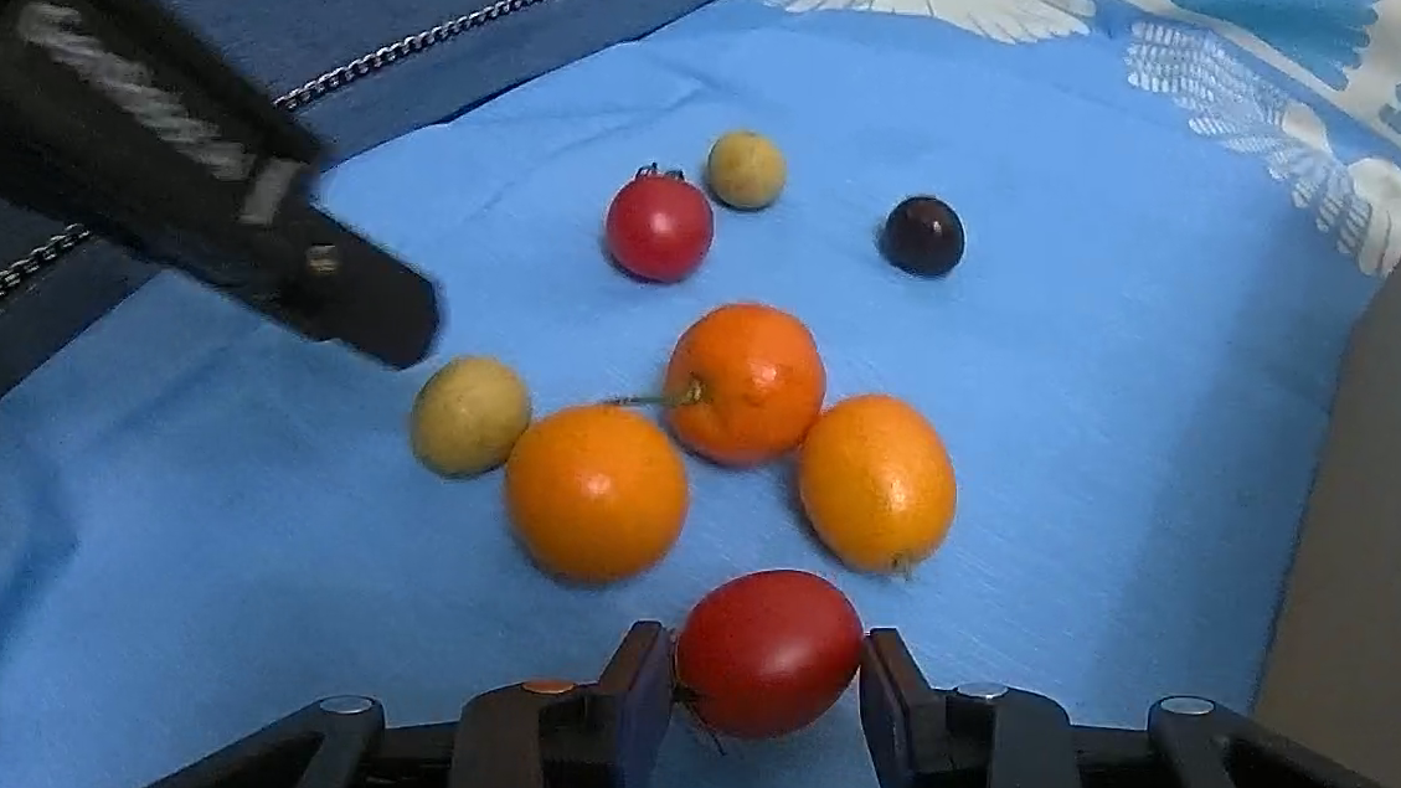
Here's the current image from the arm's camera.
The orange fruit @ (593, 479) width? Say it as you would aloud.
Answer: Four centimetres.
Which is the closer of the two, the red tomato @ (766, 653) or the orange fruit @ (593, 479)?
Answer: The red tomato.
What's the distance to the small yellow fruit @ (469, 412) from the camera position? Say it as you would aloud.
Answer: Twenty centimetres.
